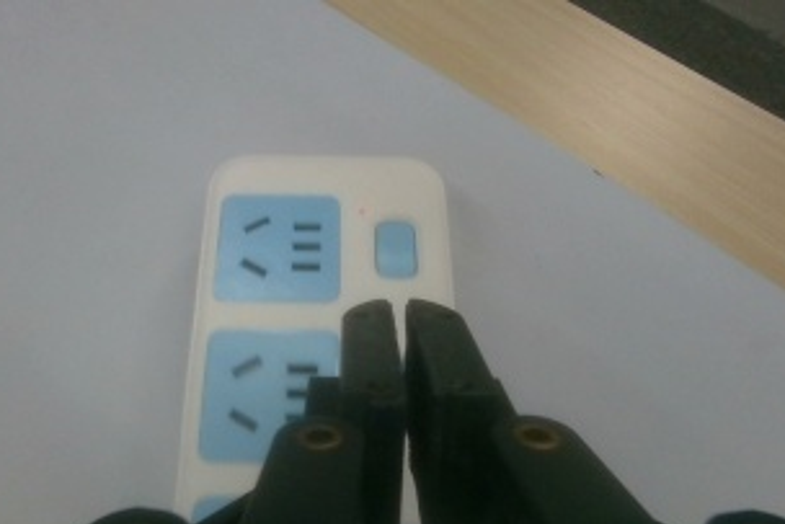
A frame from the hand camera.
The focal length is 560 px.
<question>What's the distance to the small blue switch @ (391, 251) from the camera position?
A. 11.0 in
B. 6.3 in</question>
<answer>B</answer>
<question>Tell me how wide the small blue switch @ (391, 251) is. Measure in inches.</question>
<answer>0.5 in.</answer>
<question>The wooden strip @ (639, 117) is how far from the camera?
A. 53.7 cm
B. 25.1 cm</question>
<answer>B</answer>
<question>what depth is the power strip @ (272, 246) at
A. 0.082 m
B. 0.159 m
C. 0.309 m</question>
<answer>B</answer>
